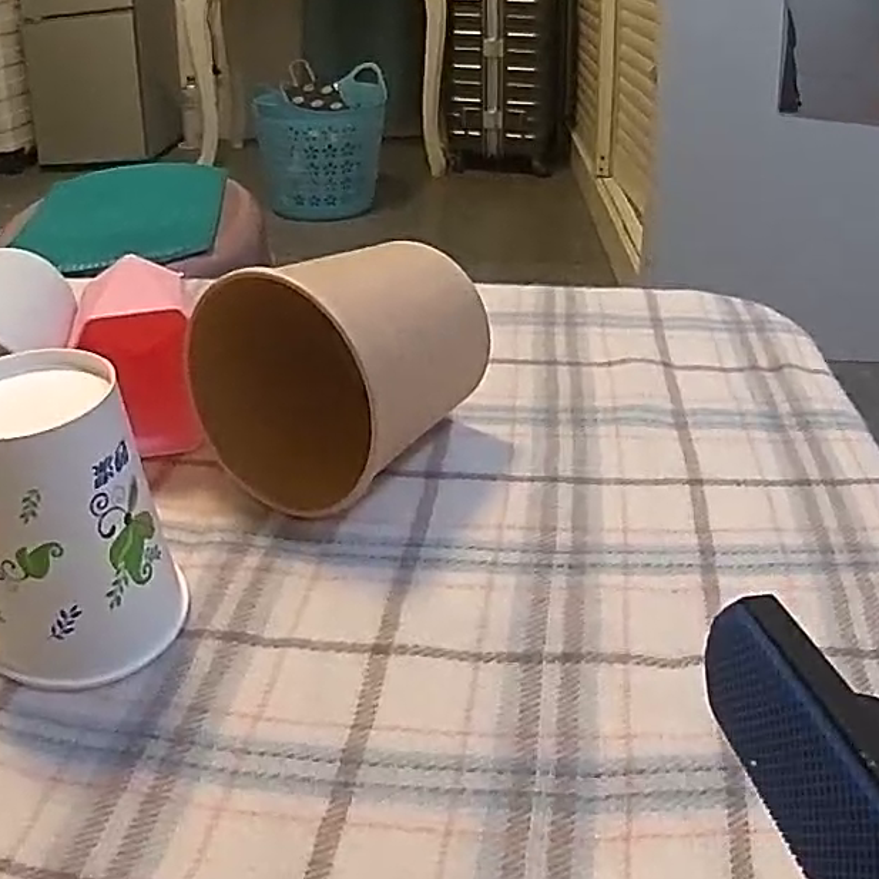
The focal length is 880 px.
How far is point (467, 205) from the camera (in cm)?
229.4
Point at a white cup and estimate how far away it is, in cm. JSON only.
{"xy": [73, 580], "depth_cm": 22.3}
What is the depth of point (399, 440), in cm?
29.5
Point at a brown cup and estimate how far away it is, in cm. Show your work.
Pixel: (318, 368)
Endpoints: (197, 408), (488, 355)
Span in the image = √((488 − 197)² + (408 − 355)²) = 296 px
Actual span ≈ 11.1 cm
Distance from the camera = focal length × actual span / span in the image = 880 × 11.1 / 296 = 33.0 cm
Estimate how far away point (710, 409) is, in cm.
35.5
